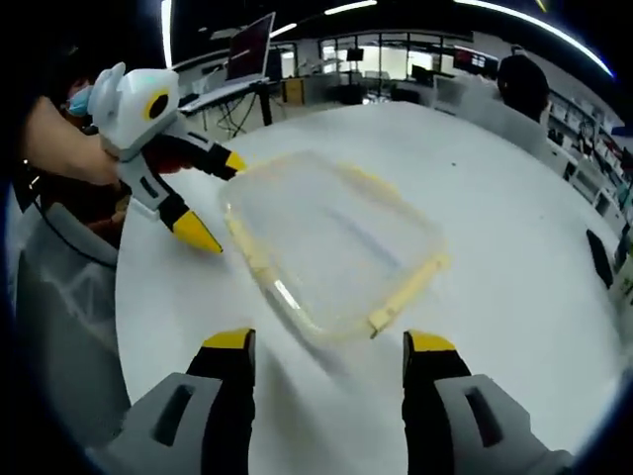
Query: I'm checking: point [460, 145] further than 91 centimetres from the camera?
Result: nope
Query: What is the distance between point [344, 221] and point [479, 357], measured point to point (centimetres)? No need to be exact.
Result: 20 centimetres or so.
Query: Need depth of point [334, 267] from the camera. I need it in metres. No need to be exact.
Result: Somewhere near 0.19 metres.
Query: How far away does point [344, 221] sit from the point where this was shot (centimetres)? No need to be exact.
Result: Estimated at 23 centimetres.
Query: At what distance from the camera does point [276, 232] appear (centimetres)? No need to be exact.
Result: 23 centimetres.
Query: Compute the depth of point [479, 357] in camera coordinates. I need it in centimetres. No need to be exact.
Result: The camera is 12 centimetres from point [479, 357].
